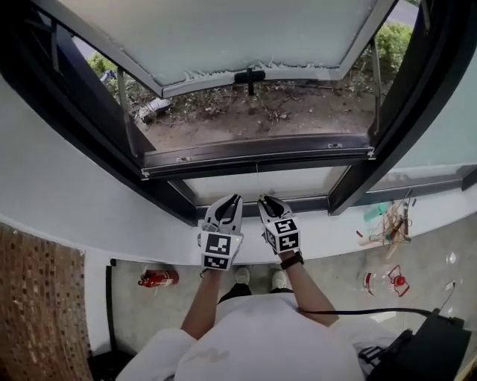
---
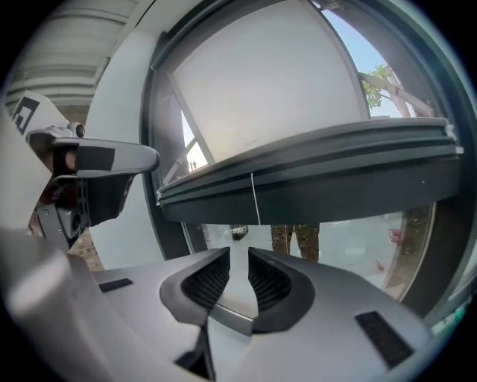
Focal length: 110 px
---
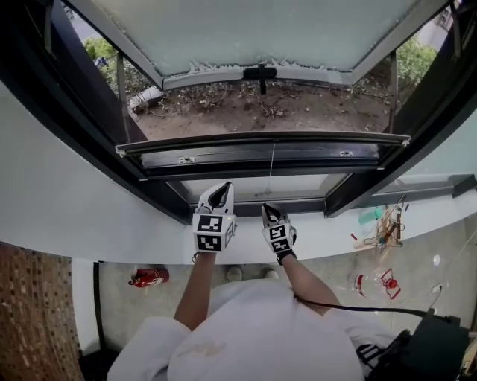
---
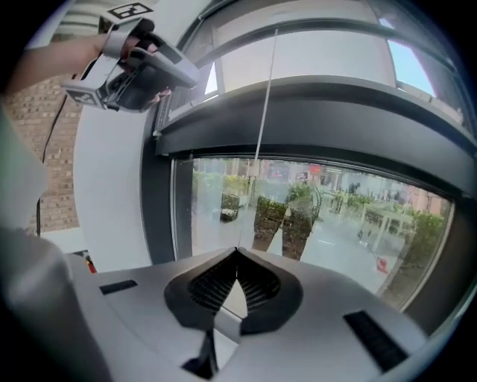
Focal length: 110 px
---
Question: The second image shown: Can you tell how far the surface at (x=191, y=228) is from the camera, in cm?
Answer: 50.3 centimetres.

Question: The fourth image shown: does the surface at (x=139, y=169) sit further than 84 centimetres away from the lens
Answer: Nope.

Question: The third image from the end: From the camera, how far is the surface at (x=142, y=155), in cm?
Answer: 8.8 centimetres.

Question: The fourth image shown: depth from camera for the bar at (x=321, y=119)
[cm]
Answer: 10.2 centimetres.

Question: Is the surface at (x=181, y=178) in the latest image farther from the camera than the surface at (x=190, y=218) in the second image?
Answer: Yep.

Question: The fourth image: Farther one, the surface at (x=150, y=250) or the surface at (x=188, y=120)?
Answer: The surface at (x=150, y=250).

